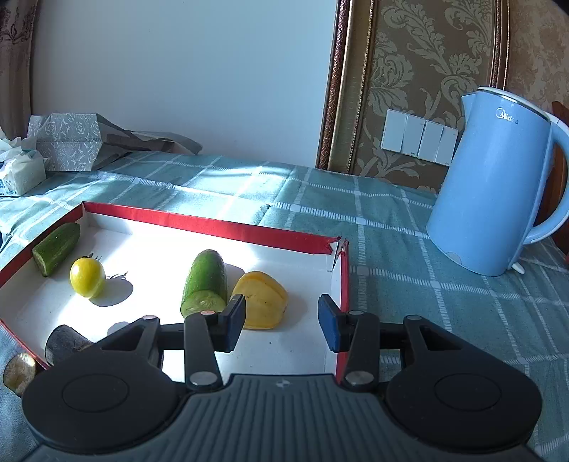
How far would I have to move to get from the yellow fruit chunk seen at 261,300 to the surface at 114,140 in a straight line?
491 millimeters

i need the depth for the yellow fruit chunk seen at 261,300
189 millimeters

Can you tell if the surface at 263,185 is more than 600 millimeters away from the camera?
nope

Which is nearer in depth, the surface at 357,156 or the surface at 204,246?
the surface at 204,246

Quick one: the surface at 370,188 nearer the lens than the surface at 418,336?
nope

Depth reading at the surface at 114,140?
449 millimeters

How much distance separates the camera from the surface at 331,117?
502 millimeters

